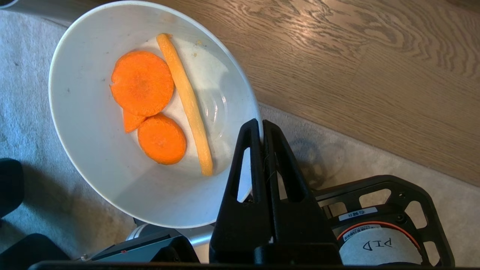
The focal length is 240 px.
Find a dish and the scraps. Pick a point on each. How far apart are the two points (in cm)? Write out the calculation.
Dish: pixel (93, 157), depth ≈ 15.1 cm
Scraps: pixel (144, 84), depth ≈ 15.5 cm
Gap in the image plane ≈ 5.6 cm
Depth gap = 15.5 - 15.1 = 0.4 cm
Distance = sqrt(gap in the image plane^2 + depth gap^2) = sqrt(5.6^2 + 0.4^2) = 5.6 cm
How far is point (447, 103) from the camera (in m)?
0.699
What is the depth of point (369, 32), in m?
0.669
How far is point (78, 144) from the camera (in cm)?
14.5
